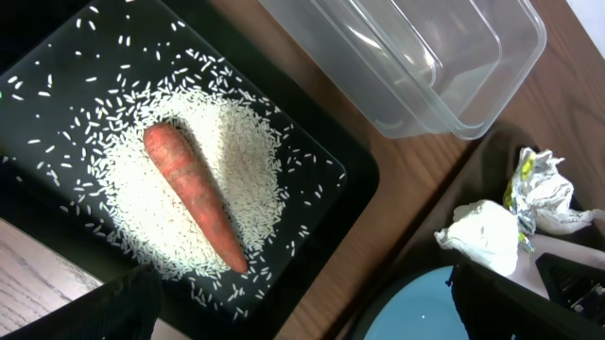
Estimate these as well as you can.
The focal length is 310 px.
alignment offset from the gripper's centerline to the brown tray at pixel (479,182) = 19.5 cm to the right; 8.9 cm down
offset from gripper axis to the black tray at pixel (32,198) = 18.6 cm to the left; 3.7 cm down
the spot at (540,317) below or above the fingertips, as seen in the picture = below
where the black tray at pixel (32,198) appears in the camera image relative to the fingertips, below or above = above
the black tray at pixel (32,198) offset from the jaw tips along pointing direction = 10.8 cm
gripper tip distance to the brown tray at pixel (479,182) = 31.3 cm
